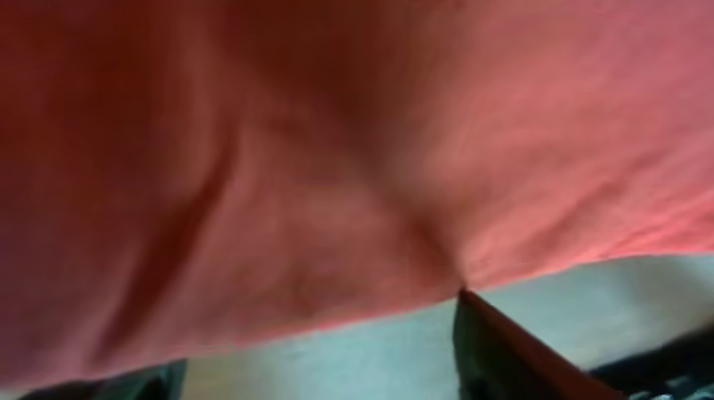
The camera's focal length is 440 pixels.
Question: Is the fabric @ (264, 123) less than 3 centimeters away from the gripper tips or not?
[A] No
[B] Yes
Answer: [A] No

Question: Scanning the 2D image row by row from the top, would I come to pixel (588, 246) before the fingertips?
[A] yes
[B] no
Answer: [A] yes

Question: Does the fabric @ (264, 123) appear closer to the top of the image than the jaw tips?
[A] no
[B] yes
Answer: [B] yes

